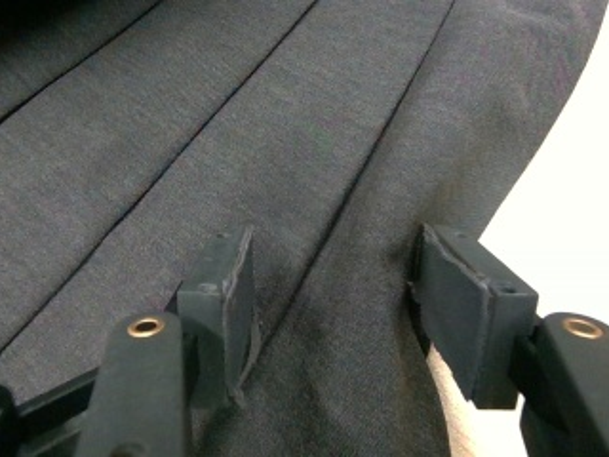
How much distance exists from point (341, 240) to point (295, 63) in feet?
0.231

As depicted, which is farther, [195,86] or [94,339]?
[195,86]

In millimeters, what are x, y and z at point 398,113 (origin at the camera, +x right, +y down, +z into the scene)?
(27, -33, 118)

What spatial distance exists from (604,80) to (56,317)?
7.09 inches

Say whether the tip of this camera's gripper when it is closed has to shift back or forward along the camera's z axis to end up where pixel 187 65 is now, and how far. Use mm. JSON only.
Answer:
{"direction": "forward", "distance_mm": 29}

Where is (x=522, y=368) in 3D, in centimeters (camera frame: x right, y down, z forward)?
(3.3, 2.1, 6.3)

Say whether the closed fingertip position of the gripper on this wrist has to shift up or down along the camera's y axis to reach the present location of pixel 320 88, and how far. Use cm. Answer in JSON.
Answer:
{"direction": "up", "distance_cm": 5.0}

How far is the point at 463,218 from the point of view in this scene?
102mm

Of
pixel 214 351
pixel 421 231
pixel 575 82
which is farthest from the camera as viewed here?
pixel 575 82

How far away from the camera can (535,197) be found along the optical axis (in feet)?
0.395

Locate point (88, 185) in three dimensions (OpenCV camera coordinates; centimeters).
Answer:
(-6.0, -1.2, 11.3)

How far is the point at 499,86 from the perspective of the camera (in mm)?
113

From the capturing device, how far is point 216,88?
0.133m

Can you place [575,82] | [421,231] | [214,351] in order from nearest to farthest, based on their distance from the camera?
[214,351], [421,231], [575,82]

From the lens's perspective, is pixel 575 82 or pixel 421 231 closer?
pixel 421 231

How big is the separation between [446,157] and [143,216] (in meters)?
0.079

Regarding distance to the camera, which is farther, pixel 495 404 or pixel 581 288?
pixel 581 288

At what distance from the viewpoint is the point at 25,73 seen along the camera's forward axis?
14.3cm

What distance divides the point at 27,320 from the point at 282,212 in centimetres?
6.6

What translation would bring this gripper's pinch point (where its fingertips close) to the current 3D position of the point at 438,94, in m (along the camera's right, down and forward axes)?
(0.029, -0.044, 0.002)

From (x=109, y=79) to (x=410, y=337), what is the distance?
0.416 feet

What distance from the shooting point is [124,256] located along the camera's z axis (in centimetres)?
10.3

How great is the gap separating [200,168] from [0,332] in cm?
6.2

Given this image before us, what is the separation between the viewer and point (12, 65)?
5.72 inches

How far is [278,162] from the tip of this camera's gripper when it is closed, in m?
0.029

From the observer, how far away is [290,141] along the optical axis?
0.118 metres

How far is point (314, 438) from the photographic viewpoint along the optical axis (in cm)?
8.2
